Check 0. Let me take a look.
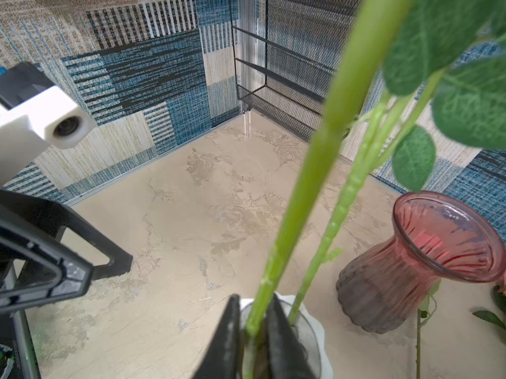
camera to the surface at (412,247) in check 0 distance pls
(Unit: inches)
Approx. 8.1 inches

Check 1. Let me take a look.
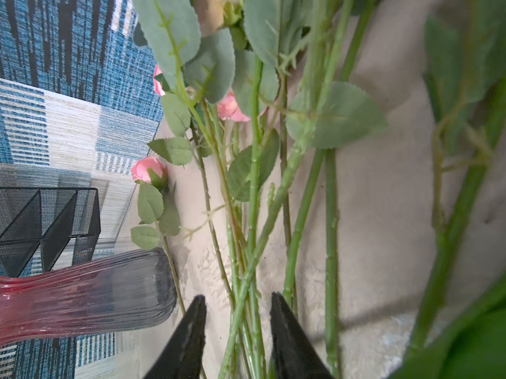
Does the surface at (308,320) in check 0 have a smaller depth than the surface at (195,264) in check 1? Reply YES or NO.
YES

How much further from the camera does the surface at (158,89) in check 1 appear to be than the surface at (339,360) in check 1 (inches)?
Approx. 6.5 inches

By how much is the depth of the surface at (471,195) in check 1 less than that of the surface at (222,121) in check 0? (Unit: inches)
27.8 inches

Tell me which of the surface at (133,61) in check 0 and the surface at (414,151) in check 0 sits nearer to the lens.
The surface at (414,151) in check 0

